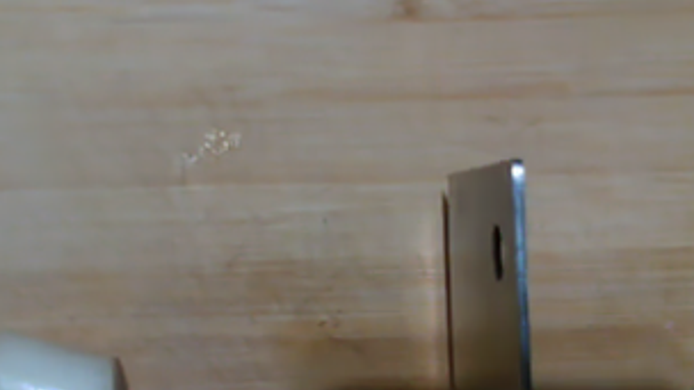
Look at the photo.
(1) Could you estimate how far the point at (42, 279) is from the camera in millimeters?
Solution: I'd say 252 millimetres.
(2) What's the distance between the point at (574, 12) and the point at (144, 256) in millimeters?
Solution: Around 124 millimetres, point to point.
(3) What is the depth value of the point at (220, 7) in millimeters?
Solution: Its depth is about 258 millimetres.
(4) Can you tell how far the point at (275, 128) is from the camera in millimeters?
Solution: I'd estimate 259 millimetres.
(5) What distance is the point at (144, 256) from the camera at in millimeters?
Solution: I'd say 255 millimetres.
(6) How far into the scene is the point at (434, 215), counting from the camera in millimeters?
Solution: 263 millimetres from the camera.
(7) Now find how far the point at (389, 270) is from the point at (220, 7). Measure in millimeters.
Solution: Roughly 78 millimetres.
